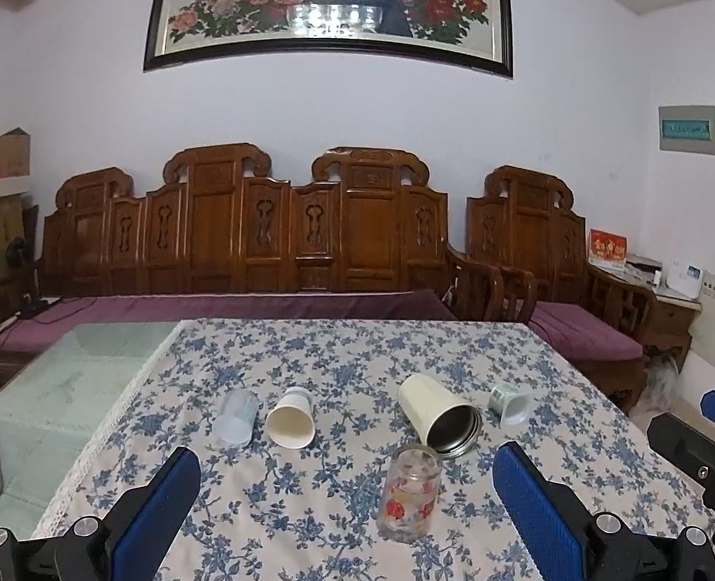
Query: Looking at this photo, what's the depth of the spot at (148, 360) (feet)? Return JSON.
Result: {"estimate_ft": 2.3}
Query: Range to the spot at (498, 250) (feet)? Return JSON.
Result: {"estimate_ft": 5.4}
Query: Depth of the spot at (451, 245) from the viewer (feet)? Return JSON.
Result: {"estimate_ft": 5.6}
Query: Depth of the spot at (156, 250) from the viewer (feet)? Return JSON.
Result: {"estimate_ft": 5.0}
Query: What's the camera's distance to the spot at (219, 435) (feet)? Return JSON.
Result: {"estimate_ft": 1.5}
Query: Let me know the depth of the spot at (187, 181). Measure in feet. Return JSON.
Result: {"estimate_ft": 4.9}
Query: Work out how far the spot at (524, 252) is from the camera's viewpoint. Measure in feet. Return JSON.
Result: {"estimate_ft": 5.4}
